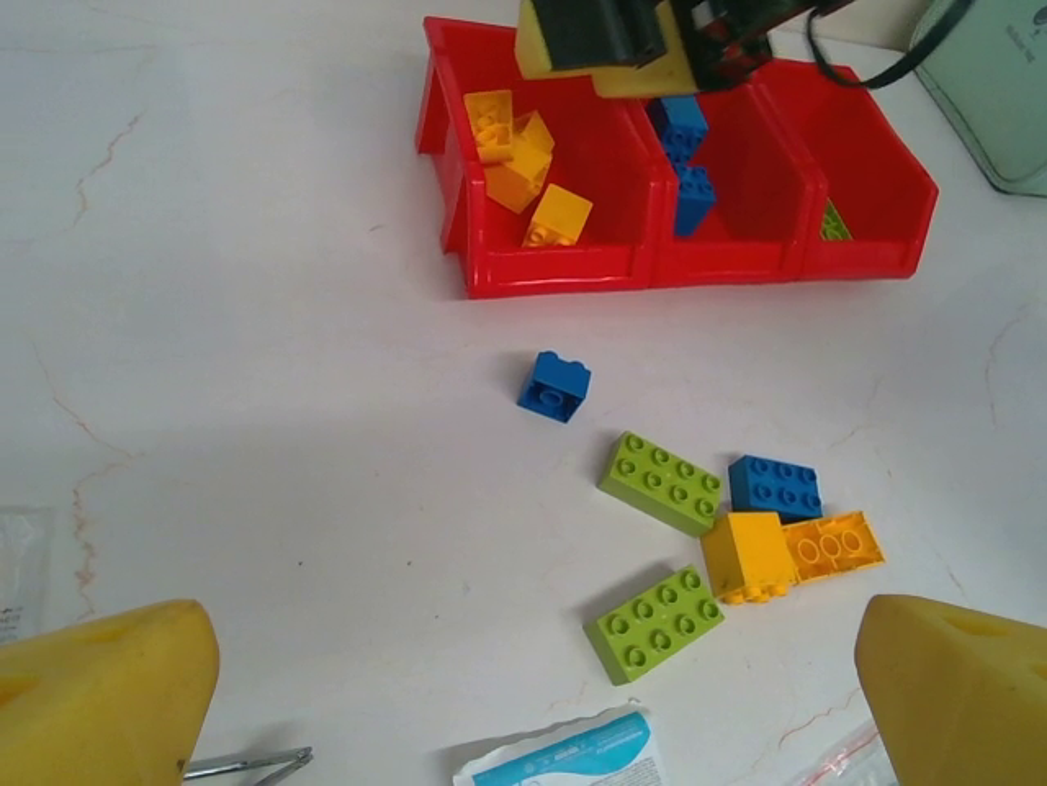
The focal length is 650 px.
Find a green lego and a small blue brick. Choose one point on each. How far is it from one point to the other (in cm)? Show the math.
Green lego: pixel (645, 631), depth ≈ 30.7 cm
Small blue brick: pixel (553, 392), depth ≈ 35.2 cm
Gap in the image plane ≈ 12.2 cm
Depth gap = 35.2 - 30.7 = 4.5 cm
Total distance = √(gap in the image plane² + depth gap²) = √(12.2² + 4.5²) = 13.0 cm
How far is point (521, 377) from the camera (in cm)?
38.2
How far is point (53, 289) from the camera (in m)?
0.329
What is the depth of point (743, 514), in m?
0.342
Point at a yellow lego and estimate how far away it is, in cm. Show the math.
Pixel: (746, 555)
Edge pixels: (737, 512), (759, 602)
Apparent size = √((759 - 737)² + (602 - 512)²) = 93 px
Actual size ≈ 4.6 cm
Distance from the camera = focal length × actual size / apparent size = 650 × 4.6 / 93 = 32.2 cm
